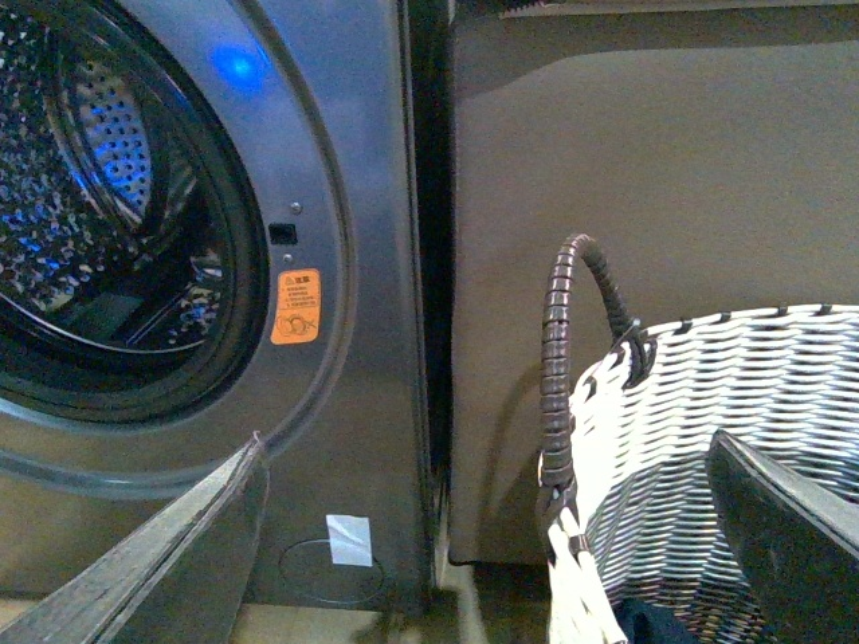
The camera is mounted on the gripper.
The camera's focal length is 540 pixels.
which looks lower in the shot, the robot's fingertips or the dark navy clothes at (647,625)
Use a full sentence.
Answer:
The dark navy clothes at (647,625) is lower in the shot.
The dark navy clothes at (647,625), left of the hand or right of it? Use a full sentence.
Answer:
From the hand's current position, the dark navy clothes at (647,625) is to the right.
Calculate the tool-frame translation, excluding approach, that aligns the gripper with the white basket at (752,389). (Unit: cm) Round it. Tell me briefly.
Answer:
It's 22 centimetres right and 16 centimetres down.
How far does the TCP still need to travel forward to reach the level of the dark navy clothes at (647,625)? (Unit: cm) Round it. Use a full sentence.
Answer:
For the fingertips to be even with the dark navy clothes at (647,625), the arm must advance 17 centimetres.
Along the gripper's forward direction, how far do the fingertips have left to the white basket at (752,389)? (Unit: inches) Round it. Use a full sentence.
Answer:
Counting only the direction the gripper points, the white basket at (752,389) is ahead of the jaw tips by 9 inches.
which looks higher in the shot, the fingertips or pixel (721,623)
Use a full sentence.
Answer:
In the shot, the fingertips appear higher than pixel (721,623).
